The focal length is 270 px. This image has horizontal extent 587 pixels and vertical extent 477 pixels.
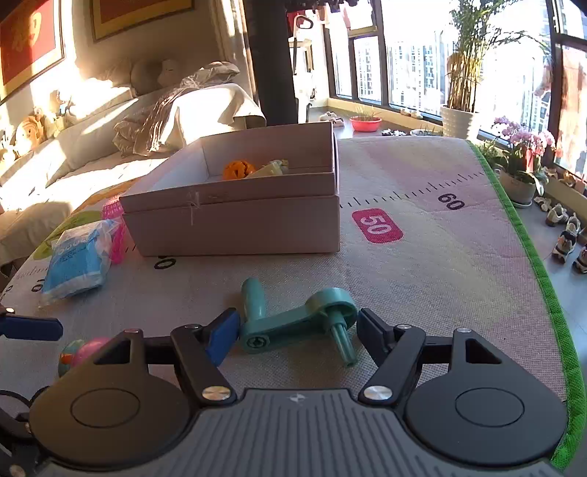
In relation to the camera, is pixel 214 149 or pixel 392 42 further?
pixel 392 42

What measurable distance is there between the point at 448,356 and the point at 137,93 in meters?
1.735

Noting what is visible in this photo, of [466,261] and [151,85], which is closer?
[466,261]

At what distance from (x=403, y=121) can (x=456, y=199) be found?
263.1cm

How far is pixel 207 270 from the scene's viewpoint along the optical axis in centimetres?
22.1

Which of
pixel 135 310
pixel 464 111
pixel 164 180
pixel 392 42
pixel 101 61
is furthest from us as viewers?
pixel 392 42

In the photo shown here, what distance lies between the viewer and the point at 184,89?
2.861 ft

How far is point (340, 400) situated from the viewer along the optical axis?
52mm

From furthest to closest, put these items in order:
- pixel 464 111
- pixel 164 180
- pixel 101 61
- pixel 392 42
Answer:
pixel 392 42, pixel 464 111, pixel 101 61, pixel 164 180

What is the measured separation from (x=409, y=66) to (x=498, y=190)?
2.881 meters

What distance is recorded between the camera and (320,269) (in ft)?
0.680

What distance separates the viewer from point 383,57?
242.5 centimetres

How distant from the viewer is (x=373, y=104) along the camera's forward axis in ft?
9.335

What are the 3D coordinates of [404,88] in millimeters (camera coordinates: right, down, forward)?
(1167, -1753, 2470)

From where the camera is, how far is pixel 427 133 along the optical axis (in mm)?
1974

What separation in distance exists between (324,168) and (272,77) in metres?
1.204

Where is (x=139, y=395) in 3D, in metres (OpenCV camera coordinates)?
(-0.036, 0.033, 0.048)

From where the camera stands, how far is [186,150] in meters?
0.329

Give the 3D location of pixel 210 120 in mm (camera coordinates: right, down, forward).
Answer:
(-308, -450, 855)

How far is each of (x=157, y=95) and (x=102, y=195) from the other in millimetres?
1147

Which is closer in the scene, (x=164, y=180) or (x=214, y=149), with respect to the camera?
(x=164, y=180)

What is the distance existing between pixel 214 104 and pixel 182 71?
2.608ft

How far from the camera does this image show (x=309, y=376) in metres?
0.138
